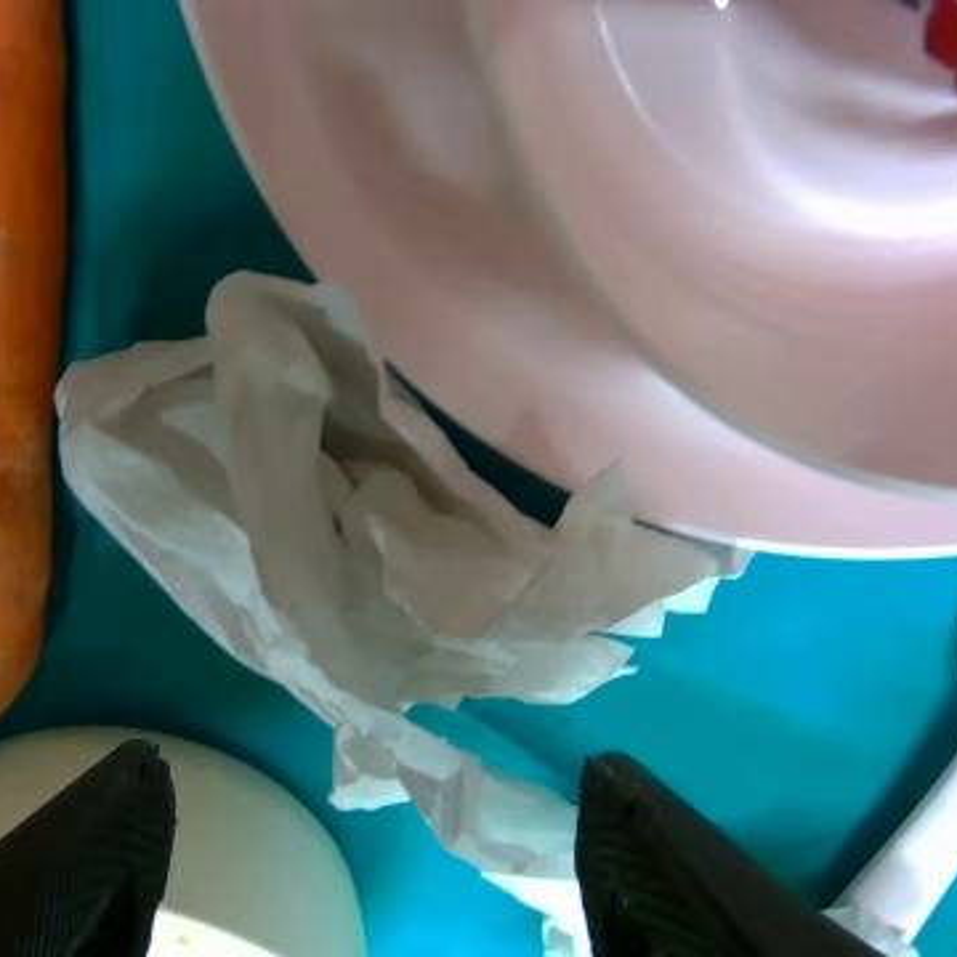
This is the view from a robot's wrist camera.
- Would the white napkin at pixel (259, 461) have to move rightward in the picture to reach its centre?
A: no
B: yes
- B: yes
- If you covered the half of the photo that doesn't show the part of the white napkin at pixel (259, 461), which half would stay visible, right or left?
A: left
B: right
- A: left
